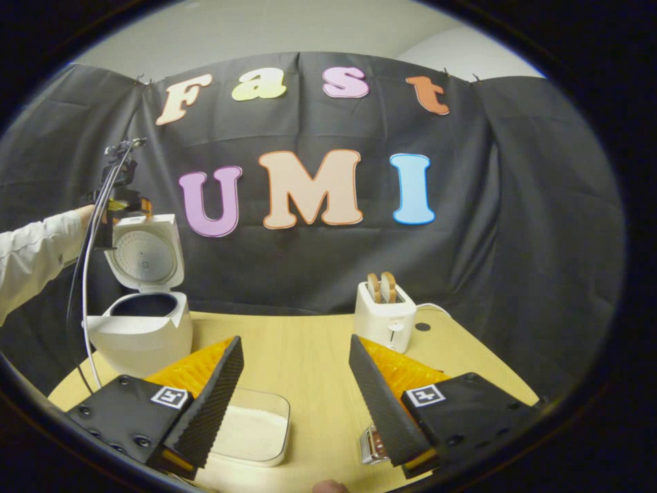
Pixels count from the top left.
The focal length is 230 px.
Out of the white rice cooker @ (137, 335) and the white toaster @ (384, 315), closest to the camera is the white rice cooker.
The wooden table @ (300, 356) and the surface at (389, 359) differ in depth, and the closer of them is the surface at (389, 359).
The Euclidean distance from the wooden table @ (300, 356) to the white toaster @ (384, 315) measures 24.9 cm.
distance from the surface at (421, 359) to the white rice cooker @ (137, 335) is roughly 65.5 cm
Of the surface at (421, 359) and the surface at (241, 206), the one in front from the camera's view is the surface at (421, 359).
